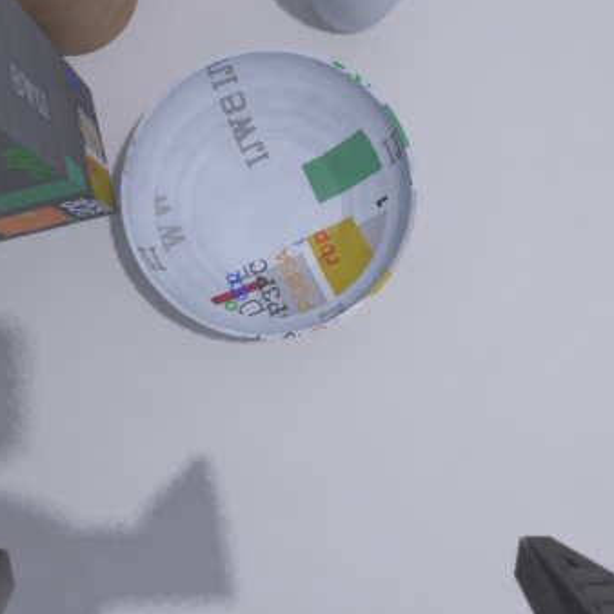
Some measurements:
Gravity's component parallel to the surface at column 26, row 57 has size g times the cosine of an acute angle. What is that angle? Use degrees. 0
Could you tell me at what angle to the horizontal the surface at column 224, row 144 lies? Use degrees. 31
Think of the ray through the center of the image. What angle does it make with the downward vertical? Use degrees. 3
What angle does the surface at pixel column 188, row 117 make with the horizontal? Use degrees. 53
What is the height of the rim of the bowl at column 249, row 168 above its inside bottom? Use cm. 3.6
